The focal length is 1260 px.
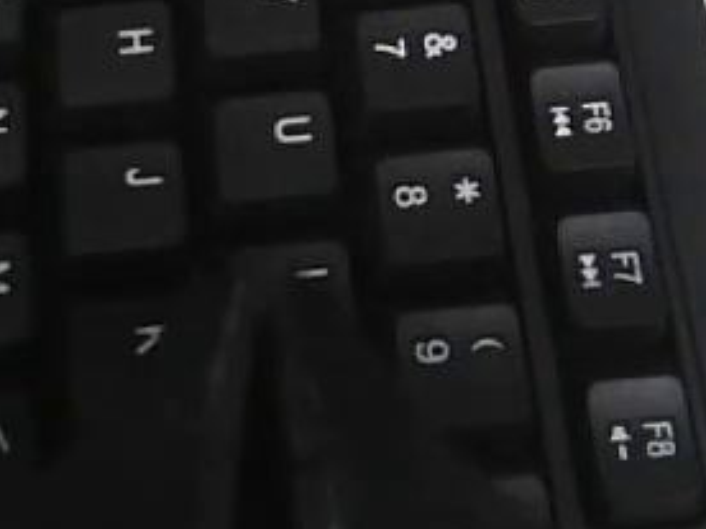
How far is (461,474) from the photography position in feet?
0.28

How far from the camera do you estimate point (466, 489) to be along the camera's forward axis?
8.2 cm

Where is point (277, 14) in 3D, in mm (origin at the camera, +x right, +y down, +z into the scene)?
(-9, -31, 156)

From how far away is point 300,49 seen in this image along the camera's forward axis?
0.15m

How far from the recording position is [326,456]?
8.5 cm

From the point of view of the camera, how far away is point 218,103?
0.502 feet

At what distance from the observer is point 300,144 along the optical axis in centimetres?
15.3

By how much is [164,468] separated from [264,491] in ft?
0.08

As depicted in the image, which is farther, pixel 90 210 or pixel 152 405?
pixel 90 210

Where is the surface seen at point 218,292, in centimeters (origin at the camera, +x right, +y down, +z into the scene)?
(-1.2, 0.3, 11.3)

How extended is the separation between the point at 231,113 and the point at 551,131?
0.04 meters

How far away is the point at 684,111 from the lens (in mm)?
158

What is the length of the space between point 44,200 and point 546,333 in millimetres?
61

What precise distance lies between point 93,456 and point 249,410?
1.7cm

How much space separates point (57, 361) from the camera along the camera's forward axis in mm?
147

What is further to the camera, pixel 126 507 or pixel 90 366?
pixel 90 366

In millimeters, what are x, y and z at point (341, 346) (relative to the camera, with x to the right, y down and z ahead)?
(-1, 6, 102)

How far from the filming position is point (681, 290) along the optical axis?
0.15 m

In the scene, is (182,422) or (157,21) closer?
(182,422)

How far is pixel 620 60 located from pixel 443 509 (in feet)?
0.31

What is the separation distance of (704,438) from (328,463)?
0.256ft
